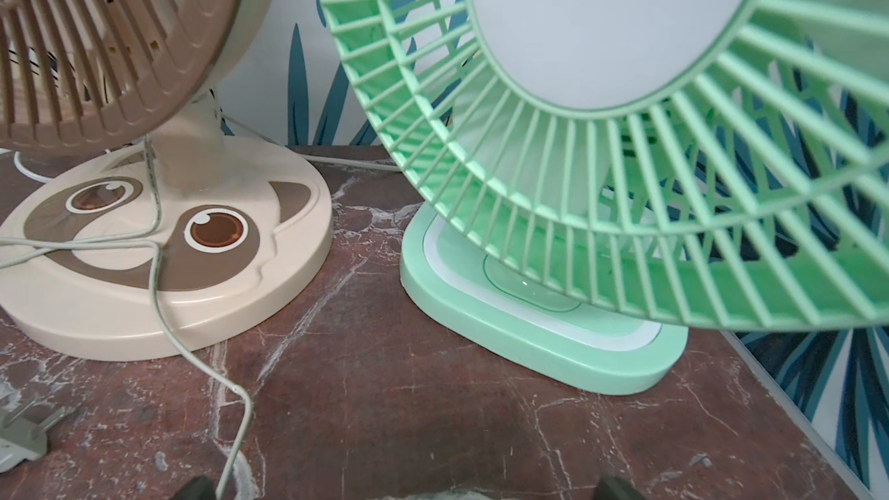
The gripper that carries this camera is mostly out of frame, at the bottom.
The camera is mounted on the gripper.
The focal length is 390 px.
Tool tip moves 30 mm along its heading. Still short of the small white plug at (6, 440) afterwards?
Yes.
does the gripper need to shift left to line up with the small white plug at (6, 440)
Yes.
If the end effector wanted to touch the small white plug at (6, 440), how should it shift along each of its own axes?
Left 174 mm, down 47 mm, forward 57 mm.
